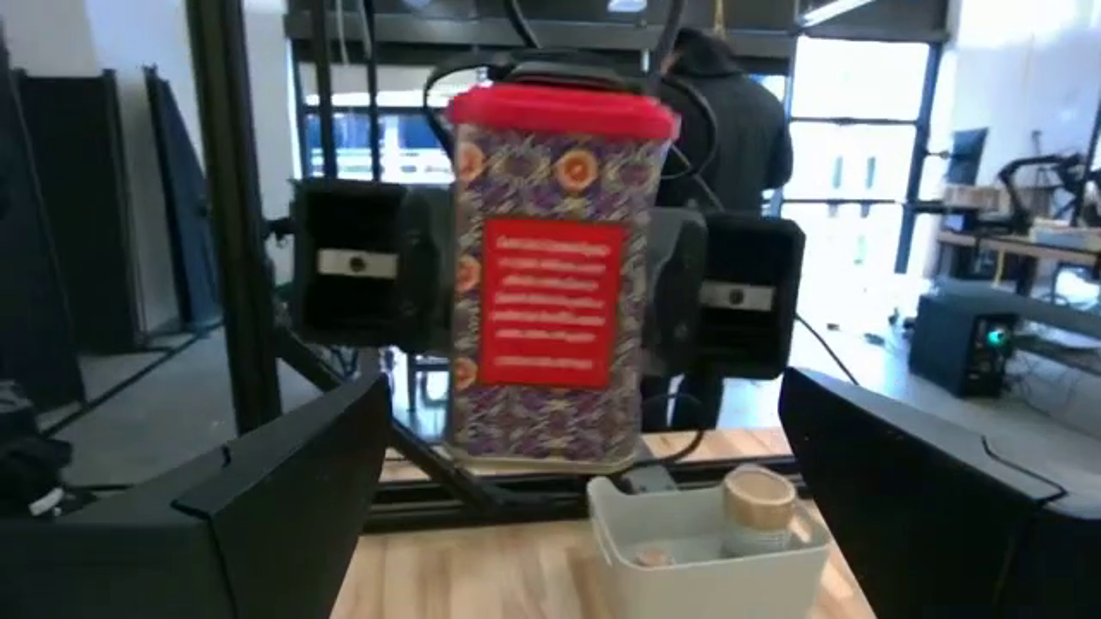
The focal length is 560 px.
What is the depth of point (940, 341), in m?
3.15
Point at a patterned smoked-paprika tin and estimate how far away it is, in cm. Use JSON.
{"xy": [559, 147], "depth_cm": 10.9}
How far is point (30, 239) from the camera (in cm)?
248.5
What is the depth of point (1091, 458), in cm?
235.4
